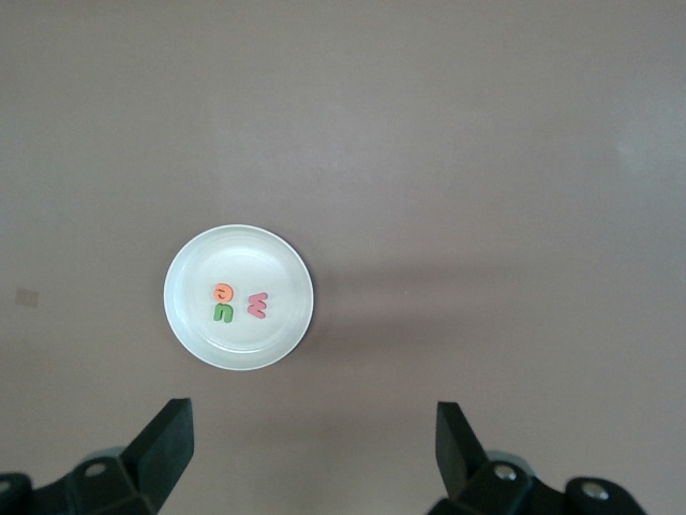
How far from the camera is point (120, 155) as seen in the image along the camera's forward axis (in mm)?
550

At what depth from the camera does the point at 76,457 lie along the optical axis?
0.600m

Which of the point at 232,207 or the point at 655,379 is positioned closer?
the point at 232,207

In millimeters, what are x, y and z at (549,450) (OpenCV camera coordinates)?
(301, 282, 607)

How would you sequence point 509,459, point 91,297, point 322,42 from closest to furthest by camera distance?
point 322,42, point 91,297, point 509,459

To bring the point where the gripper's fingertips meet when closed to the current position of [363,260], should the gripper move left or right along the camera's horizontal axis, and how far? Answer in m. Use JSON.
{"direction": "right", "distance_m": 0.036}

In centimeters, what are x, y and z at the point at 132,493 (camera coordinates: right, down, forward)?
(-5.3, 5.8, 10.2)

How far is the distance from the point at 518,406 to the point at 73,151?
2.337ft

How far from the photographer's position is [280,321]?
57.5 centimetres

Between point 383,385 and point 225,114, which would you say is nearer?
point 225,114

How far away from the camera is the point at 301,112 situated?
547mm

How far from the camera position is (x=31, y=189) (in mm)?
554

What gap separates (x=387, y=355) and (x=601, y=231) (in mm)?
346

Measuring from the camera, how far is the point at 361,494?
61.2cm

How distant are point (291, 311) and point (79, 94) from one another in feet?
1.309

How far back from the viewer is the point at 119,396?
0.590m

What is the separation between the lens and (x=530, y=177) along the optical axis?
56.2cm

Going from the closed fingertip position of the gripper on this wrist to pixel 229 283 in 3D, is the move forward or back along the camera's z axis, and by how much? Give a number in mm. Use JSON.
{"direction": "forward", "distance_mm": 405}

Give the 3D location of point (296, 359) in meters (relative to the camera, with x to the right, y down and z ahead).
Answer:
(-0.070, 0.143, 0.588)

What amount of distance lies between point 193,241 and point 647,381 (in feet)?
2.206

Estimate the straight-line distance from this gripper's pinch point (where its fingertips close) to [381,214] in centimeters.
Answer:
42.3

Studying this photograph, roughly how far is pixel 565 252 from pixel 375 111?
32.7cm

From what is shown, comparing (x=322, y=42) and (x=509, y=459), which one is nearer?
(x=322, y=42)

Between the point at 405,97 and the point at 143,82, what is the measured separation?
1.134 feet

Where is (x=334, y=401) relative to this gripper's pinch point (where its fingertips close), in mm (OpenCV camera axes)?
(-5, 145, 432)

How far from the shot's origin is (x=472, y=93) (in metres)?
0.548

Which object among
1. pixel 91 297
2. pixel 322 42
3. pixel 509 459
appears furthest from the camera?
pixel 509 459
